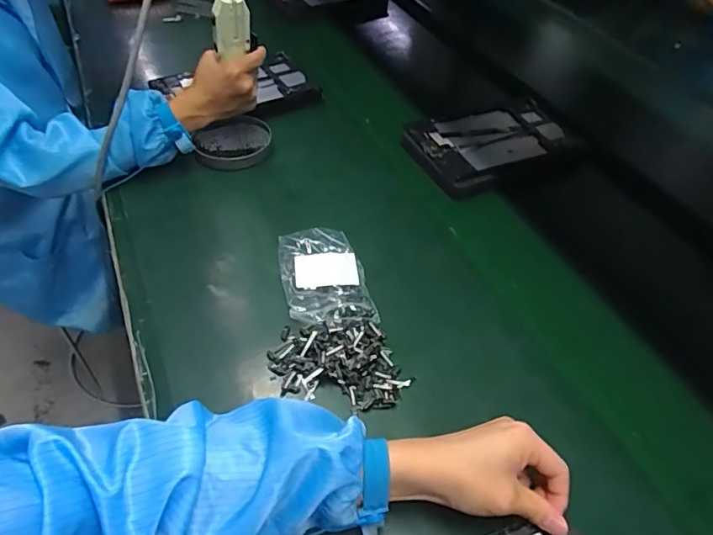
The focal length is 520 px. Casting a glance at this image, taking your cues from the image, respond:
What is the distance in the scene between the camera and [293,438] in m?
0.359

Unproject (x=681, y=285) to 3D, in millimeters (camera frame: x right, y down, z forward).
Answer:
(560, 31, 891)

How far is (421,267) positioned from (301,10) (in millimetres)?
757

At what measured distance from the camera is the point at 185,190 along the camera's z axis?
702mm

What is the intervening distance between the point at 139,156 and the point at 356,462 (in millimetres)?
511

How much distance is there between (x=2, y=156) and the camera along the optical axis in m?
0.613

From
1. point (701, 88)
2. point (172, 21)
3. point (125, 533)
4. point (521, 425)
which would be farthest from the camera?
point (701, 88)

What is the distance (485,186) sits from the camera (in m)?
0.723

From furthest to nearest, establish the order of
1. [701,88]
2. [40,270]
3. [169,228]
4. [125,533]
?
[701,88] > [40,270] > [169,228] > [125,533]

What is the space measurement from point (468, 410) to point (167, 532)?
0.274 m

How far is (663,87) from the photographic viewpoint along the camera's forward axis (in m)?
1.296

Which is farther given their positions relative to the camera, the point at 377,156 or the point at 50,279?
the point at 50,279

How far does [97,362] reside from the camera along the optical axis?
4.209 ft

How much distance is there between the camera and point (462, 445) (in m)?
0.392

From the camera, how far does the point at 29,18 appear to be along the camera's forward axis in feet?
2.502

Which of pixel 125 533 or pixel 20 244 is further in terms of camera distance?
pixel 20 244

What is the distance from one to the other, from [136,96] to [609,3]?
1.157 meters

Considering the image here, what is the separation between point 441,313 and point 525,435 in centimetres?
20.5

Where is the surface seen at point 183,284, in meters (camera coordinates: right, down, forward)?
(-0.223, 0.022, 0.666)

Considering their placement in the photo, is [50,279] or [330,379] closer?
[330,379]

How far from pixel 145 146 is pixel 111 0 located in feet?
2.234

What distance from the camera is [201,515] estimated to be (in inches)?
14.05

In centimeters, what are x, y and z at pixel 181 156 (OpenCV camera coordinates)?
(-24.2, -15.4, 71.3)
